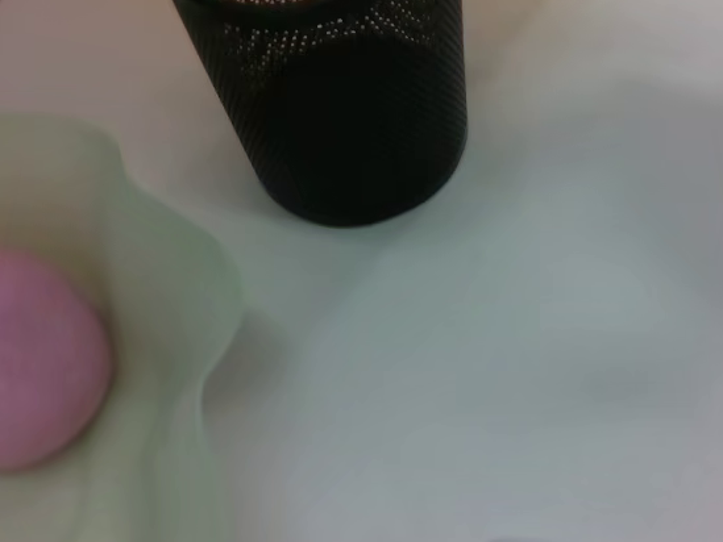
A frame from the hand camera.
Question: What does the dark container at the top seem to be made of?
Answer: It seems to be made of metal mesh.

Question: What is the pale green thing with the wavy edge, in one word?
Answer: Bowl

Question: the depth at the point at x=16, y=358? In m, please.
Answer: ~0.220 m

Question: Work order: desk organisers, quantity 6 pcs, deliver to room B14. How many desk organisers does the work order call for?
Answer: The work order calls for 6 pcs.

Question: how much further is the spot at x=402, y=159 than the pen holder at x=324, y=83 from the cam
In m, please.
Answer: ~0.038 m

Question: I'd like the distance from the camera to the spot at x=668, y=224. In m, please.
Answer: ~0.255 m

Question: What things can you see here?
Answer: A black mesh holder, a pale green wavy-edged dish and a rounded pink object on a pale surface.

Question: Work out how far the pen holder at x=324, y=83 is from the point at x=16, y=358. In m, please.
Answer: ~0.112 m

